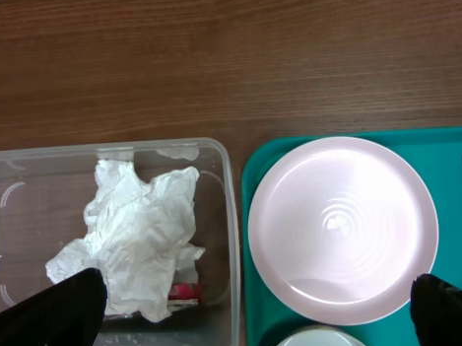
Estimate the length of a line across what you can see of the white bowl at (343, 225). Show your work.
True size ≈ 18.9 cm
Edges: (286, 305), (397, 155)
Size in pixels = √((397 − 286)² + (305 − 155)²) = 187 px
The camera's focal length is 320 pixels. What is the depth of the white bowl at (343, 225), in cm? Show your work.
Distance from the camera = focal length × true size ÷ size in pixels = 320 × 18.9 ÷ 187 = 32.3 cm
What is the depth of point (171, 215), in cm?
33.4
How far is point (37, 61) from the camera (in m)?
0.39
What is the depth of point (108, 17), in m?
0.39
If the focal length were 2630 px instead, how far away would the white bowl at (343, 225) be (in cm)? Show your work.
Distance from the camera = focal length × true size ÷ size in pixels = 2630 × 18.9 ÷ 187 = 265.8 cm
